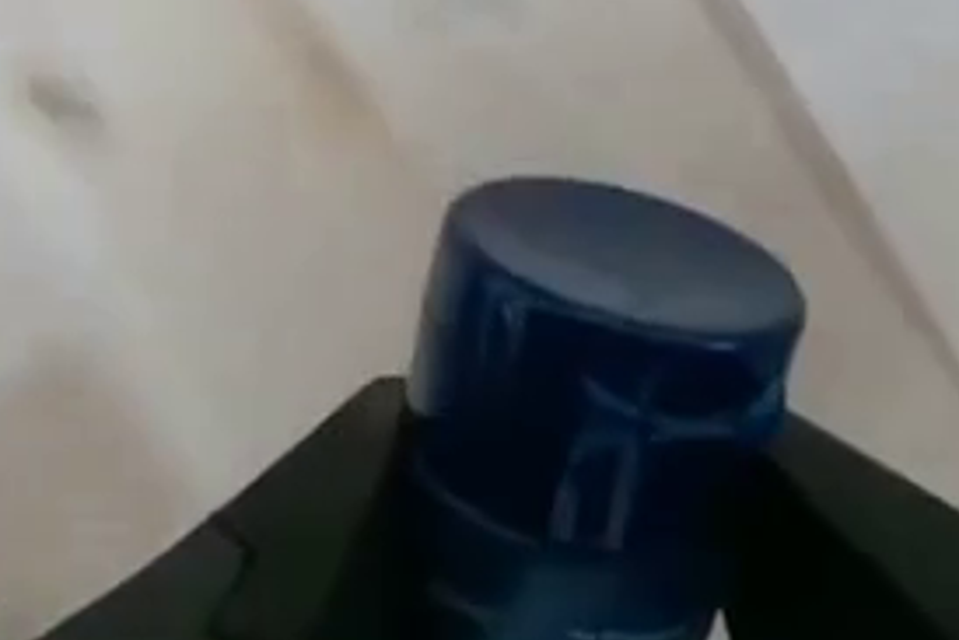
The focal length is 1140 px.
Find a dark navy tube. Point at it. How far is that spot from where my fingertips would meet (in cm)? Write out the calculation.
Where the fingertips would meet: pixel (571, 433), depth: about 10.9 cm
Dark navy tube: pixel (614, 316), depth: about 8.1 cm
Ahead = object depth - fingertip depth = 8.1 - 10.9 = -2.8 cm
Right of the fingertips: about 0.0 cm
Down from the fingertips: about -1.3 cm
Total distance = sqrt(ahead^2 + right^2 + down^2) = sqrt((-2.8)^2 + 0.0^2 + (-1.3)^2) = 3.1 cm
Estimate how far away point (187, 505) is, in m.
0.153
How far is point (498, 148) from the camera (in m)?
0.138
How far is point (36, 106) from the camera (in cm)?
14.6
